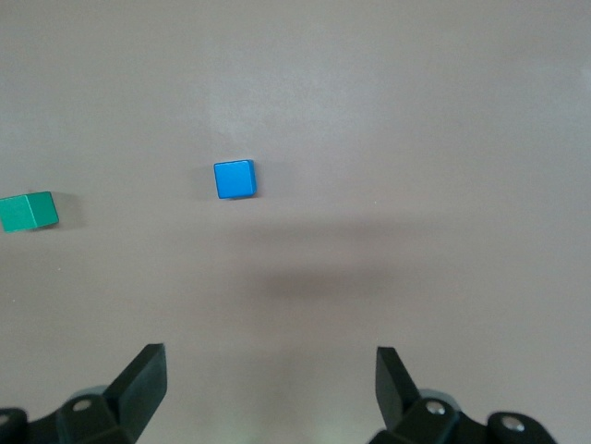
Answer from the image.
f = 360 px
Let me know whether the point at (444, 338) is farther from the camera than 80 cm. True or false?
false
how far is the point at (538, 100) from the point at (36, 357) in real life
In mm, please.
~906 mm
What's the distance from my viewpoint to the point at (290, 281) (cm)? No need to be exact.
~58 cm
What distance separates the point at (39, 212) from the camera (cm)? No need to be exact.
~53 cm
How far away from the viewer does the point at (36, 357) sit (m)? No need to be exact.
~0.61 m
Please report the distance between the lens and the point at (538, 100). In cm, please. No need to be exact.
~52 cm
